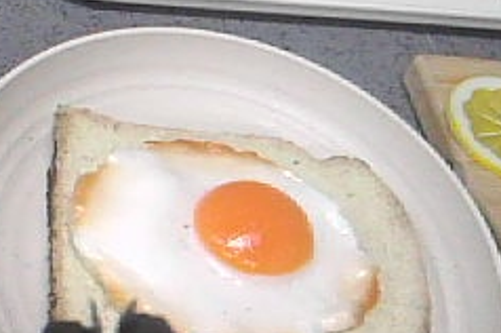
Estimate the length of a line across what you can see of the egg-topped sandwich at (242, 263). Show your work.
Physical span ~ 13.3 cm
Edge pixels: (52, 234), (429, 292)
Apparent span = sqrt((429 - 52)**2 + (292 - 234)**2) = 381 px
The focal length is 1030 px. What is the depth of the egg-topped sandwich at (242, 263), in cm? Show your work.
Distance = focal length * physical span / apparent span = 1030 * 13.3 / 381 = 36.0 cm
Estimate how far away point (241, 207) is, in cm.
35.3
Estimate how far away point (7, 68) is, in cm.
41.7
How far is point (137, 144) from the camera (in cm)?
37.1
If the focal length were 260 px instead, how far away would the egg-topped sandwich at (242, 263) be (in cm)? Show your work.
Distance = focal length * physical span / apparent span = 260 * 13.3 / 381 = 9.1 cm
